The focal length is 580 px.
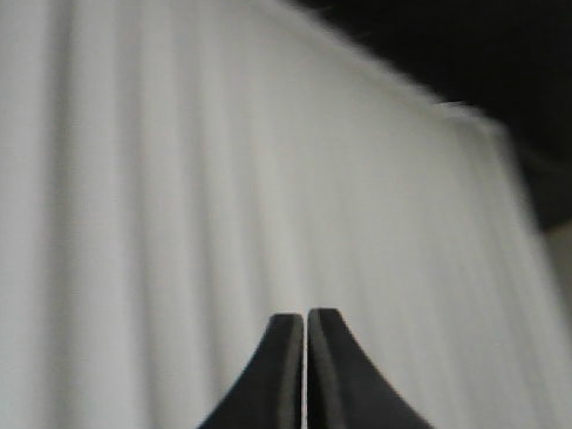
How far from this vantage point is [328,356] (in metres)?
0.093

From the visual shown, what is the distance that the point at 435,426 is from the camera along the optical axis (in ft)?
4.064

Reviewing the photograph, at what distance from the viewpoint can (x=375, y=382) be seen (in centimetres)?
8.4

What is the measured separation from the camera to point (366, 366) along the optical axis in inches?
3.51

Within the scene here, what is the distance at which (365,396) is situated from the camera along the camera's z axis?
8.0cm

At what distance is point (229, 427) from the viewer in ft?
0.246

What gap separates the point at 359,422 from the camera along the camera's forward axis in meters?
0.074

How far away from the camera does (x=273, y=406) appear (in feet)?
0.261

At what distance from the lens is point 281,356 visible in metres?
0.093
